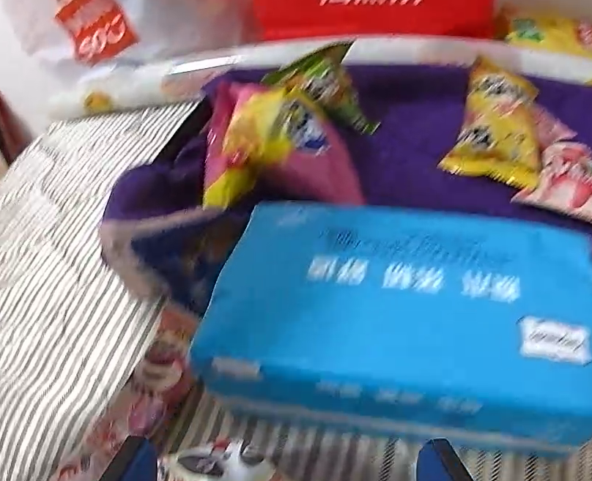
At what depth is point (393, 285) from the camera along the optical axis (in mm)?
156

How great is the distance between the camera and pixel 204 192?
0.309 m

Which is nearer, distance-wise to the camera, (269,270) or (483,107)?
(269,270)

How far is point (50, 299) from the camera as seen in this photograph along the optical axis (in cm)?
27.7

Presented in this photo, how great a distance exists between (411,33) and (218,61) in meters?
0.178

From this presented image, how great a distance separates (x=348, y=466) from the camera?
6.57 inches

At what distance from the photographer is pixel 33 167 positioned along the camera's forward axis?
438 mm

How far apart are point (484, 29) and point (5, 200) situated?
49.3 cm

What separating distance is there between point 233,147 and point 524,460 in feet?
0.741

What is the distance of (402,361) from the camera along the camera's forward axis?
0.137 m

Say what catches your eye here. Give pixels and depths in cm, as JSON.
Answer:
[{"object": "blue box", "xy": [407, 321], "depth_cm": 14.6}]

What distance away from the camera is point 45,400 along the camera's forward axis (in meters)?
0.214

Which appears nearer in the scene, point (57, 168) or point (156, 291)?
point (156, 291)

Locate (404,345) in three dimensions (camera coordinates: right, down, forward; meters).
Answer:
(0.035, 0.033, 0.140)

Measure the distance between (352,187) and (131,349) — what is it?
0.160m

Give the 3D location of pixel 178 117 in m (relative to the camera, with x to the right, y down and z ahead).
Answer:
(-0.114, -0.125, 0.427)

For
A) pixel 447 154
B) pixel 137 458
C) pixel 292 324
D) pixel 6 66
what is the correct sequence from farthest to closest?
pixel 6 66
pixel 447 154
pixel 292 324
pixel 137 458

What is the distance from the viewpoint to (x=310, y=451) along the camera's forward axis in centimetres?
17.5
